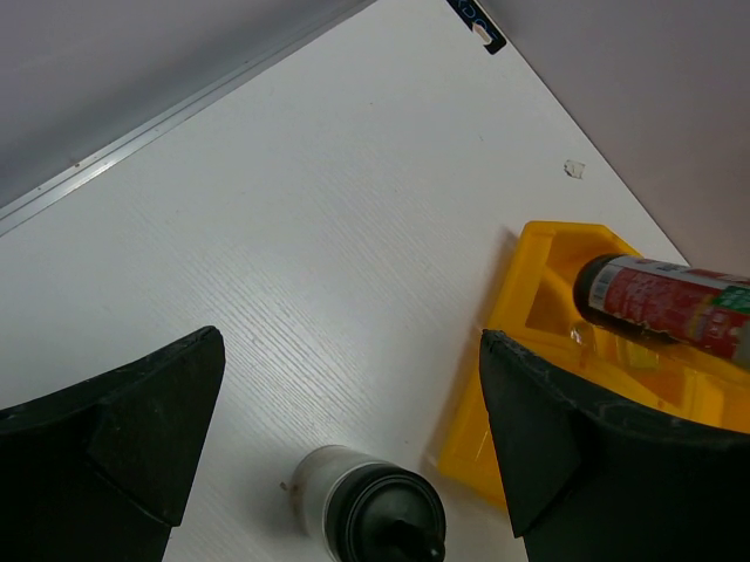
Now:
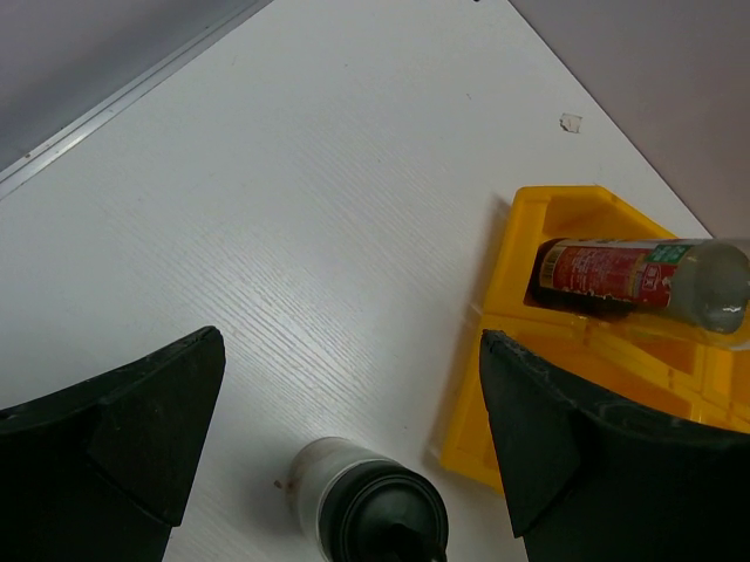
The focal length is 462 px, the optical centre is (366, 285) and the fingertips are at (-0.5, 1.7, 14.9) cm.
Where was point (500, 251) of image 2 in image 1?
[506, 279]
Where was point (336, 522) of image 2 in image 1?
[342, 519]
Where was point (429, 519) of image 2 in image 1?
[428, 515]
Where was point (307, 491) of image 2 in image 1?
[313, 491]
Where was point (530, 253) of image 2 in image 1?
[533, 282]
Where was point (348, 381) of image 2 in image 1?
[355, 393]
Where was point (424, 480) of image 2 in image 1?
[423, 480]
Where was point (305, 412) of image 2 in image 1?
[313, 419]
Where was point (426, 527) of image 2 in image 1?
[426, 522]
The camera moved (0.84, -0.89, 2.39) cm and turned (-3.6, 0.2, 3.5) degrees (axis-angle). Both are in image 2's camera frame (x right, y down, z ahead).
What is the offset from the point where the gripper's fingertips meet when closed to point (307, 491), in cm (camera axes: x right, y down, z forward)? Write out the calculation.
Same point in image 1: (313, 491)
Lens distortion: small
With the camera's turn undone = (313, 491) rotated by (3.6, -0.2, -3.5) degrees = (324, 460)
Shift in y = 460 - 491 = -31 px
Pixels from centre = 460 - 285 = 175 px
Depth = (focal length * move down - pixels from centre * move ahead) / shift = (462 * (-0.89) - 175 * 2.39) / (-31) = (-411.18 - 418.25) / (-31) = -829.43 / (-31) = 26.8 cm
Right of the camera = (x - centre x) * depth / focal length = (307 - 366) * 26.8 / 462 = -3.4 cm
Down from the camera = (y - centre y) * depth / focal length = (491 - 285) * 26.8 / 462 = 11.9 cm
Offset = (right, down, depth) - fingertips = (-3.4, 11.9, 26.8) - (-0.5, 1.7, 14.9) = (-2.9, 10.2, 11.9) cm
Between the fingers? no
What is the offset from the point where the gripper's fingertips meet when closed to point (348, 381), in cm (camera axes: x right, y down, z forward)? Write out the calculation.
Same point in image 1: (355, 393)
Lens distortion: small
With the camera's turn undone = (355, 393) rotated by (3.6, -0.2, -3.5) degrees = (359, 363)
Shift in y = 363 - 381 = -18 px
Pixels from centre = 363 - 285 = 78 px
Depth = (focal length * move down - pixels from centre * move ahead) / shift = (462 * (-0.89) - 78 * 2.39) / (-18) = (-411.18 - 186.42) / (-18) = -597.6 / (-18) = 33.2 cm
Right of the camera = (x - centre x) * depth / focal length = (348 - 366) * 33.2 / 462 = -1.3 cm
Down from the camera = (y - centre y) * depth / focal length = (381 - 285) * 33.2 / 462 = 6.9 cm
Offset = (right, down, depth) - fingertips = (-1.3, 6.9, 33.2) - (-0.5, 1.7, 14.9) = (-0.8, 5.2, 18.3) cm
Between the fingers? no
